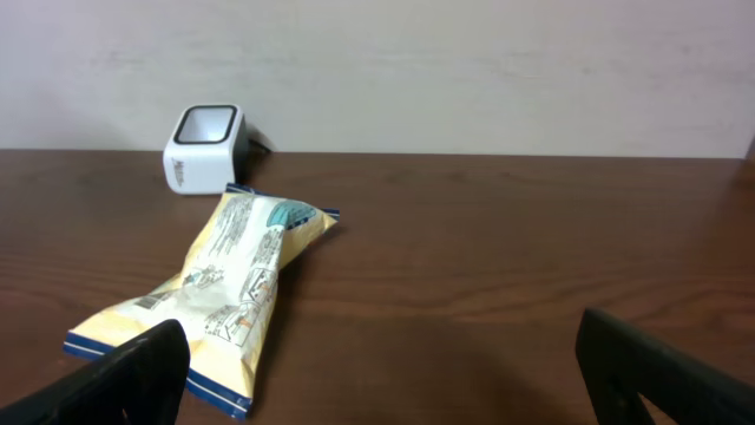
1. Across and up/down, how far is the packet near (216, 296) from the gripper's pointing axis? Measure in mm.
left by 118 millimeters, down by 104 millimeters
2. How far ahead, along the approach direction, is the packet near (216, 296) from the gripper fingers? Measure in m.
0.158 meters
